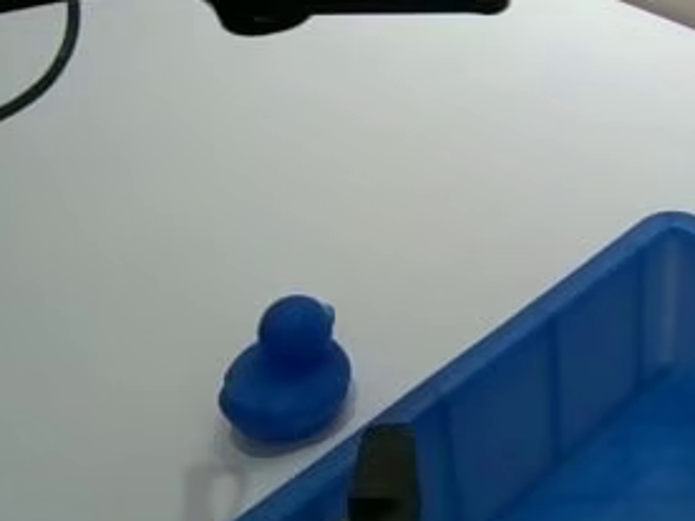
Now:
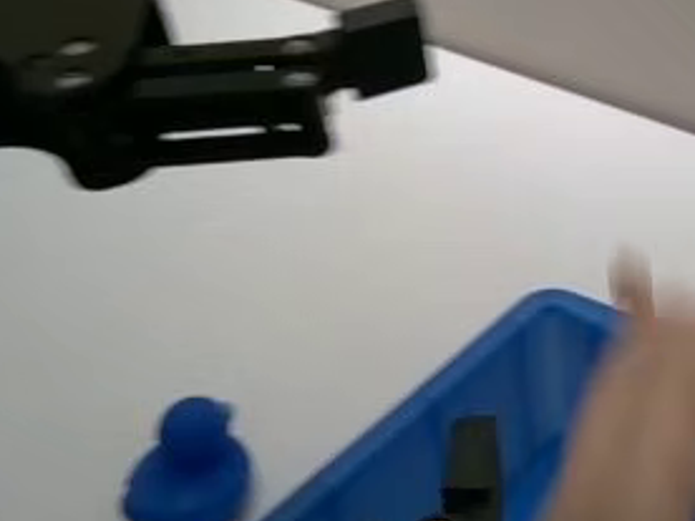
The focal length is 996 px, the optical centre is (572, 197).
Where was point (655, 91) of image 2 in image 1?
out of view
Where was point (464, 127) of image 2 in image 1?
[577, 55]
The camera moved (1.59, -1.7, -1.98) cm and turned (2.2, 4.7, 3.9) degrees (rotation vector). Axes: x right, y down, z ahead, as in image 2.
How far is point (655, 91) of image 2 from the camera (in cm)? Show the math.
Match in image 1: out of view, so can't triangulate
Depth by eye ~ 63.2 cm
